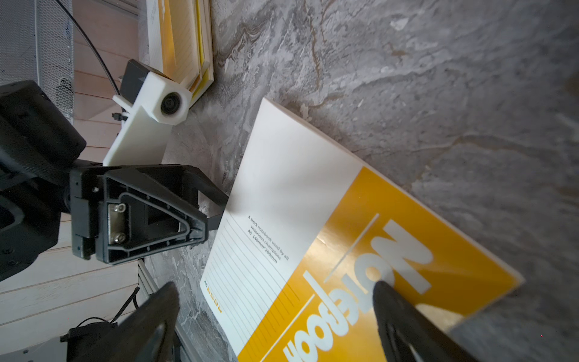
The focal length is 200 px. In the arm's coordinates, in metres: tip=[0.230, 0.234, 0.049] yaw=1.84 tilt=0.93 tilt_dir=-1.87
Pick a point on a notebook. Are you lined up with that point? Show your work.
Notebook: pixel (322, 229)
Going straight down, the gripper lands at: (324, 271)
Offset right in the image ≈ -0.001 m
Offset up in the image ≈ 0.023 m
Image right, in the arm's axes = (cos(yaw), sin(yaw)) = (cos(1.84), sin(1.84)) = (-0.266, 0.964)
Image up, in the arm's axes = (-sin(yaw), cos(yaw)) = (-0.964, -0.266)
Move = offset right × image right + offset up × image up = -0.001 × (-0.266, 0.964) + 0.023 × (-0.964, -0.266) = (-0.022, -0.007) m
Goal = tip + move = (0.230, 0.234) + (-0.022, -0.007) = (0.208, 0.227) m
Distance to move = √((-0.022)² + (-0.007)²) = 0.023 m
Lined up (within 0.02 m)? 0.023 ≥ 0.02, so no
